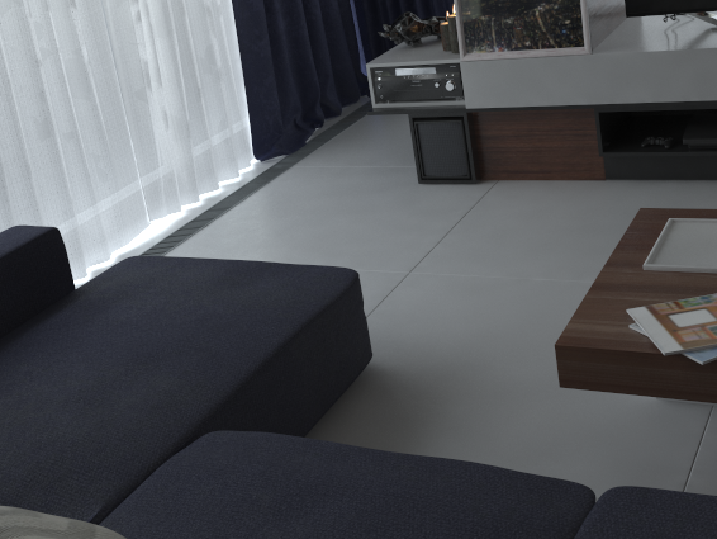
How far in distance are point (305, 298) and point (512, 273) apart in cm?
95

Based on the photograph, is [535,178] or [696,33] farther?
[535,178]

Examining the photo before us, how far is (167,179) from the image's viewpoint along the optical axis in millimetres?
4647

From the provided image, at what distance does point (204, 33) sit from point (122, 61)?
56 cm

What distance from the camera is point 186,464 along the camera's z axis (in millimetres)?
2264

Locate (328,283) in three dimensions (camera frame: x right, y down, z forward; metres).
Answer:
(-0.08, 0.04, 3.04)

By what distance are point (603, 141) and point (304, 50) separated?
6.02ft

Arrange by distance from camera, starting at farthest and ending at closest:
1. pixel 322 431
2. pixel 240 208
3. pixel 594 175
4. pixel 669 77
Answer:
pixel 240 208 > pixel 594 175 > pixel 669 77 > pixel 322 431

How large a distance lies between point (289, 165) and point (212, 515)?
3.21 m

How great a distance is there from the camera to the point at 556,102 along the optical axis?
421cm

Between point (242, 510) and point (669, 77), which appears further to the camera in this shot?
point (669, 77)

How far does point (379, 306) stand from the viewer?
3570 mm

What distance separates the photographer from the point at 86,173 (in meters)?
4.15

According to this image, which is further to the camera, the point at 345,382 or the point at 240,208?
the point at 240,208

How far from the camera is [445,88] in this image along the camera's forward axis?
445cm

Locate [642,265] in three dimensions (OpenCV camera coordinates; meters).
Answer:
(0.66, -0.01, 2.71)

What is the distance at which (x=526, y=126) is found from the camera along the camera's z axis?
437cm

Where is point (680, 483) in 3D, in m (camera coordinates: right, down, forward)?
(0.68, 0.45, 2.52)

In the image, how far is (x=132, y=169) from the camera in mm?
4422

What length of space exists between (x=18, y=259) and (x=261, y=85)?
2.38m

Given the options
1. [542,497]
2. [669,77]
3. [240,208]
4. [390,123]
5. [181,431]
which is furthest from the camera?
[390,123]

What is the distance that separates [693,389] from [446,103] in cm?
233

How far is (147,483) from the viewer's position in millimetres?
2225
